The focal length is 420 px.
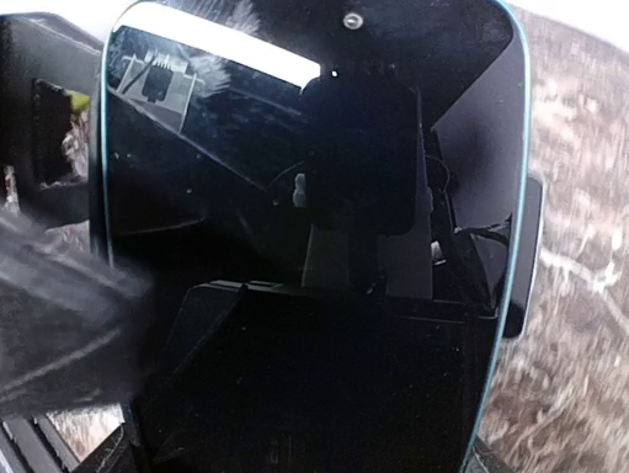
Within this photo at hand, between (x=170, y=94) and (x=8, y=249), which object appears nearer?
(x=8, y=249)

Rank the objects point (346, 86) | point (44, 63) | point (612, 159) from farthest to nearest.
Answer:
point (612, 159) → point (44, 63) → point (346, 86)

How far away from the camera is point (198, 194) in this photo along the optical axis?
69 millimetres

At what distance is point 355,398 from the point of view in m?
0.072

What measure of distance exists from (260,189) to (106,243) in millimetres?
31

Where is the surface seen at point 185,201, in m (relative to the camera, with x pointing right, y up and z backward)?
(-0.022, 0.006, -0.070)

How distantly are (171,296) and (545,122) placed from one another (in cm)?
39.3

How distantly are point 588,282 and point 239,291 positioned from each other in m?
0.293

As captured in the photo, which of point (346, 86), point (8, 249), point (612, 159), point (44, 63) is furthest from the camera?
point (612, 159)

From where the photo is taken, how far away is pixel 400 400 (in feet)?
0.236

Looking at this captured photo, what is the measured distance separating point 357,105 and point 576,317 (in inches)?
10.79

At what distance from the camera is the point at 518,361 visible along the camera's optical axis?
0.814ft

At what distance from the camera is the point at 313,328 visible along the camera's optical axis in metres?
0.071

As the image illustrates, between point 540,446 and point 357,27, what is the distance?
263mm

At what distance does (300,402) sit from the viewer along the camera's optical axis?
0.073 m

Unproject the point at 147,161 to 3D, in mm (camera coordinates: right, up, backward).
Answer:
(-29, 13, -68)

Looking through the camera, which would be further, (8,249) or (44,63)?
(44,63)

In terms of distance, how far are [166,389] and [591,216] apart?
34.1 centimetres

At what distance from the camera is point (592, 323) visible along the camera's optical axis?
0.825ft

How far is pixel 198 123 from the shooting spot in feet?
0.217

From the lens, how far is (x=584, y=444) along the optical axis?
210 millimetres

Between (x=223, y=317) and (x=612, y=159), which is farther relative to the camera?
(x=612, y=159)

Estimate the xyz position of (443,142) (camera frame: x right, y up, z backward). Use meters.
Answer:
(0.020, 0.015, -0.063)
